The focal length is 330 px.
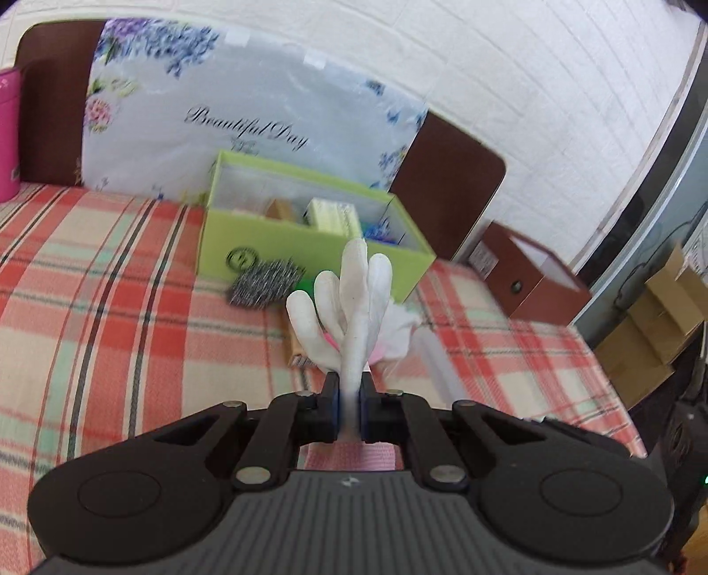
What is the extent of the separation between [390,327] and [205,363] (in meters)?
0.19

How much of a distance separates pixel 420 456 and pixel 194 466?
1.95 inches

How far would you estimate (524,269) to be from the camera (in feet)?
1.80

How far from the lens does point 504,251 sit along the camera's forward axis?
59.6 cm

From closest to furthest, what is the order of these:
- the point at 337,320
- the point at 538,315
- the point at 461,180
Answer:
the point at 337,320 → the point at 461,180 → the point at 538,315

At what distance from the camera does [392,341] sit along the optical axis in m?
0.34

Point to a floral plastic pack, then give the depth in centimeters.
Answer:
(248, 115), 37.2 centimeters

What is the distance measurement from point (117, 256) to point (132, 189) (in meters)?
0.16

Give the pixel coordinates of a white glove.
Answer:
(349, 300)

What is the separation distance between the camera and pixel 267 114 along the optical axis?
37.9 centimetres

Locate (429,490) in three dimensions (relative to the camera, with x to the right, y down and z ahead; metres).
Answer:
(0.016, 0.039, 0.057)

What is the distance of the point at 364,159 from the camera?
46.3 centimetres

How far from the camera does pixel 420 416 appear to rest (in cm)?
8.5

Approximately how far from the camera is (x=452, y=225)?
1.957 feet

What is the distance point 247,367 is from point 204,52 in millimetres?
378

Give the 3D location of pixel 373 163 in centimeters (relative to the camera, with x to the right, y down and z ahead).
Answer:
(3.7, -20.7, 47.1)

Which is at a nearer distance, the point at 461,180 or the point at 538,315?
the point at 461,180

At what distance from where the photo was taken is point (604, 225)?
74.2 centimetres

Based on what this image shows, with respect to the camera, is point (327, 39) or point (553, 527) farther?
point (327, 39)
